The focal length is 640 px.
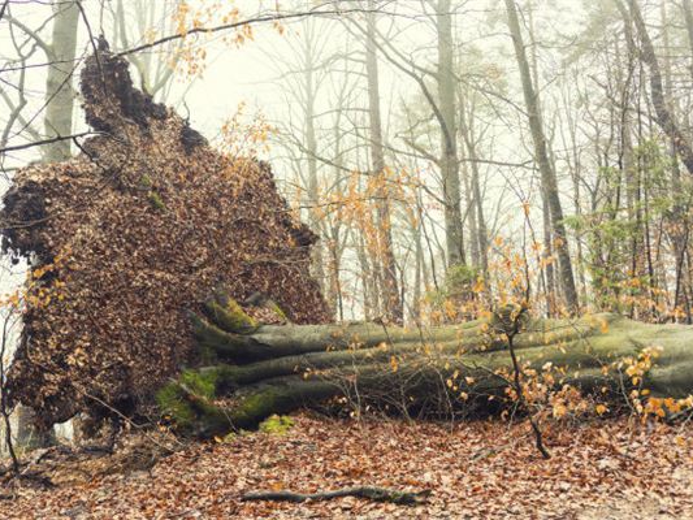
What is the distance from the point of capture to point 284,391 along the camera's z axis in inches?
397

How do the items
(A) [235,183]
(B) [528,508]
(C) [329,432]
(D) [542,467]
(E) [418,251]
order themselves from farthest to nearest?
(E) [418,251]
(A) [235,183]
(C) [329,432]
(D) [542,467]
(B) [528,508]

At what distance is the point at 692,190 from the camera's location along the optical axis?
13.3 meters

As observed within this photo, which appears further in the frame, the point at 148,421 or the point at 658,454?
the point at 148,421

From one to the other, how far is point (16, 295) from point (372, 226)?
9.04m

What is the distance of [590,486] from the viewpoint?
248 inches

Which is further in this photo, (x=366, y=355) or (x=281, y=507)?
(x=366, y=355)

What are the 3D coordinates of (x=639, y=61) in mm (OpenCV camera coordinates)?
(6985, -4736, 15413)

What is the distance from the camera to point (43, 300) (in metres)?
9.20

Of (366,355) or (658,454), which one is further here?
(366,355)

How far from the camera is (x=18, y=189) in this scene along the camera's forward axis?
9791 millimetres

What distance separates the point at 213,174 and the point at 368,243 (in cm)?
571

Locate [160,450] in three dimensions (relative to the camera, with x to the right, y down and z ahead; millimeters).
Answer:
(-2623, 2687, 9000)

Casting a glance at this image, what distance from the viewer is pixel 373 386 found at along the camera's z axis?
9.98m

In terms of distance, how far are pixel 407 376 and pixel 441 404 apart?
72 centimetres

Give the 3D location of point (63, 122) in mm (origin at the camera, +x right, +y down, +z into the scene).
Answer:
(-5792, -2803, 13007)

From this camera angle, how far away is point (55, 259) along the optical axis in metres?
9.49

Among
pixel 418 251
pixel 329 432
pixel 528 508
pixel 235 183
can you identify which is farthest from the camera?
pixel 418 251

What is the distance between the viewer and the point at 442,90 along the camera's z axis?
17.0 meters

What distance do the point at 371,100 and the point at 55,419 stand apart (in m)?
14.0

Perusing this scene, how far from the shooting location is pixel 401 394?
32.6 ft

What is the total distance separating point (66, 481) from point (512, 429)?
6.12m

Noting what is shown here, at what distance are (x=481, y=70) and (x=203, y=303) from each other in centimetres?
1210
